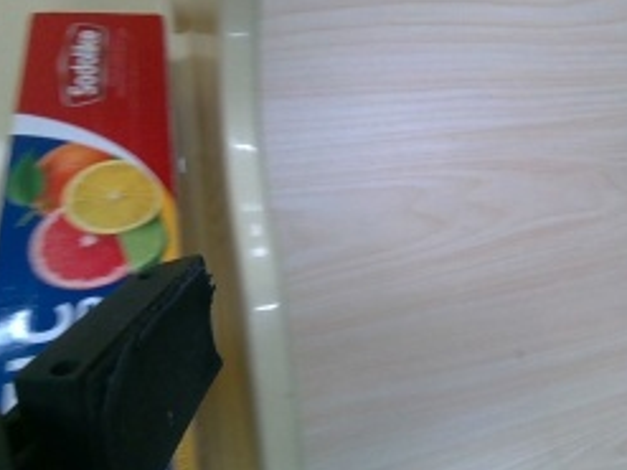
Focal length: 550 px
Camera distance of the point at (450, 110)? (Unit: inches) Depth: 12.8 in.
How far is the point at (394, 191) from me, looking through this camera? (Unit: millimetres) 315 mm.
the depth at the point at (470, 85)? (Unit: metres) Around 0.328 m.
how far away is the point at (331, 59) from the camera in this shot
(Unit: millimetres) I'd say 312 mm.
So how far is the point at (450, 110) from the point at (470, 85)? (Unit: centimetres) Somewhere around 2.2 cm.
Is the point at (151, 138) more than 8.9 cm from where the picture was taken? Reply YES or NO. YES
